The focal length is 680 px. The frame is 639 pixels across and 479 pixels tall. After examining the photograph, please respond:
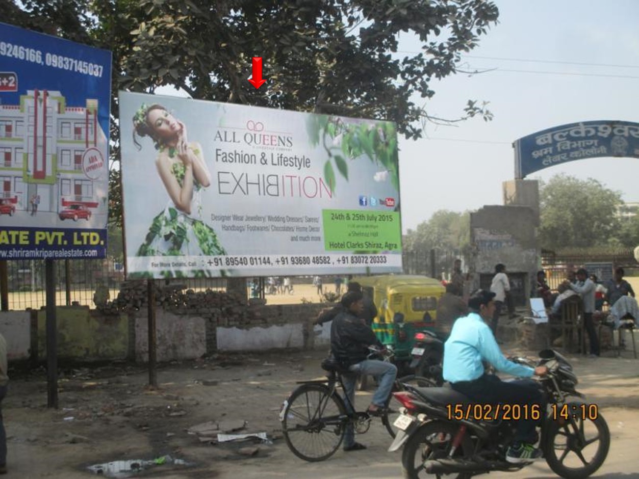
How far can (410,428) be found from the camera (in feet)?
17.6

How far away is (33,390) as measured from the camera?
422 inches

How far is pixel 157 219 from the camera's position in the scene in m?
10.2

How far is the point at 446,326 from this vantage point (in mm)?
9656

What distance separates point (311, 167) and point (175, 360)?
4.75m

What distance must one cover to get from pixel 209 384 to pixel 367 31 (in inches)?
312

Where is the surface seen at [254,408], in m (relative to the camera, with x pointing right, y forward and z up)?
(-0.88, 9.22, -2.28)

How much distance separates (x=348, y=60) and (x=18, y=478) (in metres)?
10.9

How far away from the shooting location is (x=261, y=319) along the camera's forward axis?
46.8ft

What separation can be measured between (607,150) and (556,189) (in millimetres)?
48879

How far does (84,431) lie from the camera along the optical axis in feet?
26.5

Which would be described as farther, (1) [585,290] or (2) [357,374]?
(1) [585,290]

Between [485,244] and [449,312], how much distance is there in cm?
762

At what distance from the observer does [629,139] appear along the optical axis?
17.4 m

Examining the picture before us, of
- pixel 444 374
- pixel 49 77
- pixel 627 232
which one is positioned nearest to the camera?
pixel 444 374

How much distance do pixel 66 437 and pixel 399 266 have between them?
21.4 ft

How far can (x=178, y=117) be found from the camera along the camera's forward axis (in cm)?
1051

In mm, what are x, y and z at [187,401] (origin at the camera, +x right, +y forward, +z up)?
(-1868, 9648, -2297)

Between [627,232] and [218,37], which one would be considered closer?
[218,37]

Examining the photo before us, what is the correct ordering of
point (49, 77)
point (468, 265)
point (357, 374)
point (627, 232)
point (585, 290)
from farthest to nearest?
point (627, 232) → point (468, 265) → point (585, 290) → point (49, 77) → point (357, 374)

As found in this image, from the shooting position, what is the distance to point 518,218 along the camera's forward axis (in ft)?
56.3

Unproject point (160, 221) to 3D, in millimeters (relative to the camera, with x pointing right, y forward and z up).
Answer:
(-2379, 10203, 263)

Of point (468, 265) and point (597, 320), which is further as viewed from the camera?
point (468, 265)
